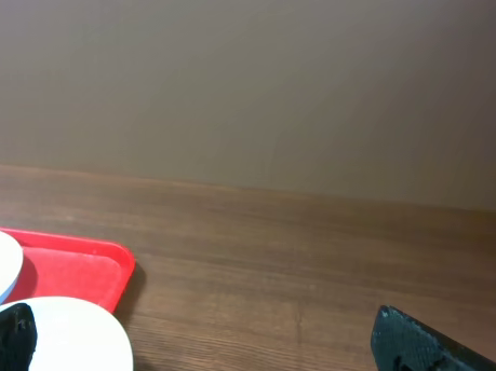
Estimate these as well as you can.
distance from fingertips to the red tray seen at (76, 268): 0.338 m
